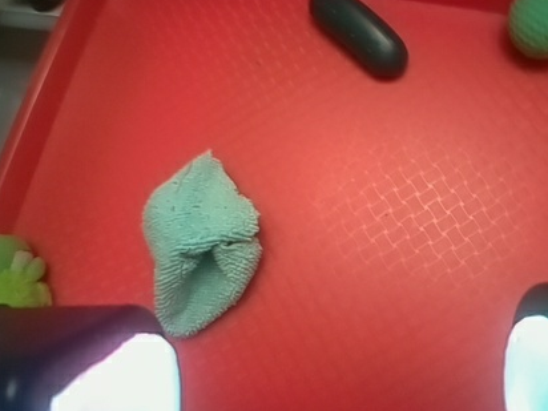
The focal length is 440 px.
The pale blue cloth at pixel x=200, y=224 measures 58 millimetres across.
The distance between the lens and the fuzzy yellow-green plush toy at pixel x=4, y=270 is 231 millimetres.
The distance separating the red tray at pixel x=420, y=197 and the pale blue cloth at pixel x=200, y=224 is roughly 114 millimetres.
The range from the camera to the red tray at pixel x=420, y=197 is 234 millimetres.
